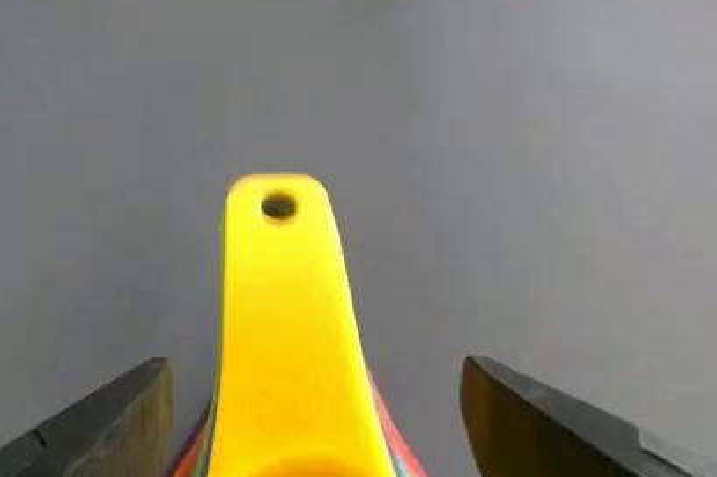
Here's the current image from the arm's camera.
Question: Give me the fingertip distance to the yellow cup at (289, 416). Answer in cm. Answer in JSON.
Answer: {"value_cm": 2.3}

